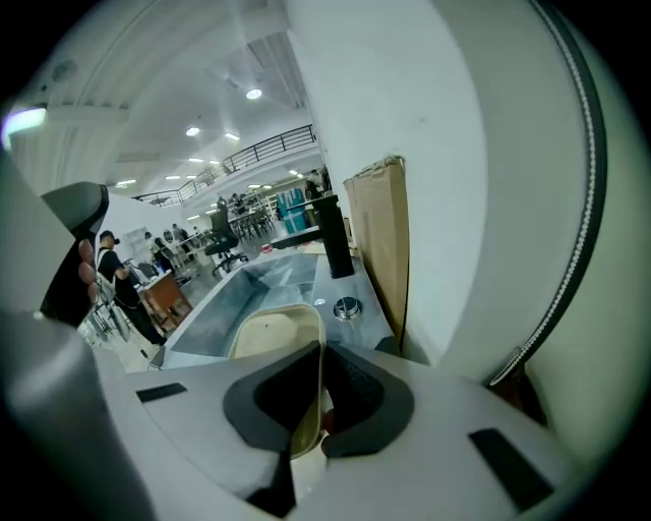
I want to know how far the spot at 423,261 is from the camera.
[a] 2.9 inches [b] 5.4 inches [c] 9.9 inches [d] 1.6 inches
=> [b]
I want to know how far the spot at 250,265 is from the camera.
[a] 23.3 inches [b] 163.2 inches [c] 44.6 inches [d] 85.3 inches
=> [a]
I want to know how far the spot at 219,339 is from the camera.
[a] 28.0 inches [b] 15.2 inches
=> [b]
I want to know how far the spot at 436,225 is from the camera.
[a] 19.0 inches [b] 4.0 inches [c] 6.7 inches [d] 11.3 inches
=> [b]
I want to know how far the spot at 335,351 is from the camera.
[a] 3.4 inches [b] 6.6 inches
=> [a]
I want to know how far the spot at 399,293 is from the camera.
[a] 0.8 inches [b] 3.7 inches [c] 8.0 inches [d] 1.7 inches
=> [c]
